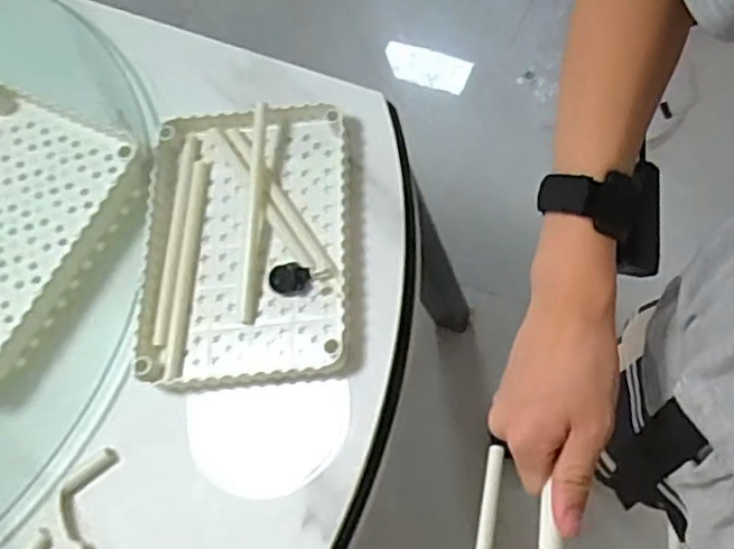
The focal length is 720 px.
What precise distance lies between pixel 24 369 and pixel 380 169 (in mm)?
397

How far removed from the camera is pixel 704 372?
0.35 metres

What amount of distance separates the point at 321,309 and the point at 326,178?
0.14 m

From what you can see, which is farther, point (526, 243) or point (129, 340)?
point (526, 243)

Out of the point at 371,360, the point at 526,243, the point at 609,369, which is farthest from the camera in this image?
the point at 526,243

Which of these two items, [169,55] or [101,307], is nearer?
[101,307]

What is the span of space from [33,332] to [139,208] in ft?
0.51

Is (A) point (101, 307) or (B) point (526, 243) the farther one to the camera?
(B) point (526, 243)

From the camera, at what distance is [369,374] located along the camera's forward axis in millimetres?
723

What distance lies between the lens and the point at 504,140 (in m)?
1.65

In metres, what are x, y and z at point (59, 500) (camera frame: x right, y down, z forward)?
(-0.266, 0.201, 0.740)

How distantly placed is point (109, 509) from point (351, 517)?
0.718 ft

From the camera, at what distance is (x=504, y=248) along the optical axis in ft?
5.09

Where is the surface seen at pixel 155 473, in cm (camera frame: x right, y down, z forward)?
(-18.7, 18.2, 74.1)

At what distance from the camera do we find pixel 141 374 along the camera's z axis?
73.2 cm

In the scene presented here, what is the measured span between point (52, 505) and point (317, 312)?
28.5 centimetres

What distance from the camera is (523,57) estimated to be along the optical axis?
5.323 ft

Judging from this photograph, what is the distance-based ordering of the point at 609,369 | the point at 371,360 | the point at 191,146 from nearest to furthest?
the point at 609,369, the point at 371,360, the point at 191,146

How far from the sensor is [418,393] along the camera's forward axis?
146.2cm

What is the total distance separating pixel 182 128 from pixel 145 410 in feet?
0.96

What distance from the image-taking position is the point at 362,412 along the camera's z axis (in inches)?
28.07

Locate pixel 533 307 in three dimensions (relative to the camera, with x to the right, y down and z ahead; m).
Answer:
(0.098, 0.019, 0.409)

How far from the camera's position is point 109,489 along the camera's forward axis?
0.74 m
